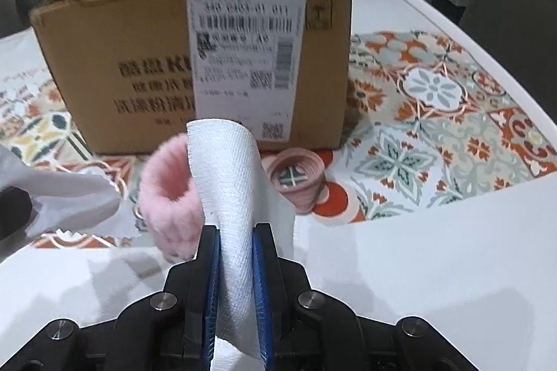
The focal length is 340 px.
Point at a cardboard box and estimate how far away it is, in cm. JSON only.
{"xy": [113, 32], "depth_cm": 21.5}
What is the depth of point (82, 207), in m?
0.15
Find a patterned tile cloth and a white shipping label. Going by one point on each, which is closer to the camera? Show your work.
Patterned tile cloth: at (433, 131), depth: about 28.1 cm
White shipping label: at (245, 29), depth: about 20.9 cm
Depths: 20.9 < 28.1
Closer: white shipping label
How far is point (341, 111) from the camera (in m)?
0.25
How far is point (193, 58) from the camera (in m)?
0.23
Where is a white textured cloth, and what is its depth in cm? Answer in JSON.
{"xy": [236, 194], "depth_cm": 11.9}
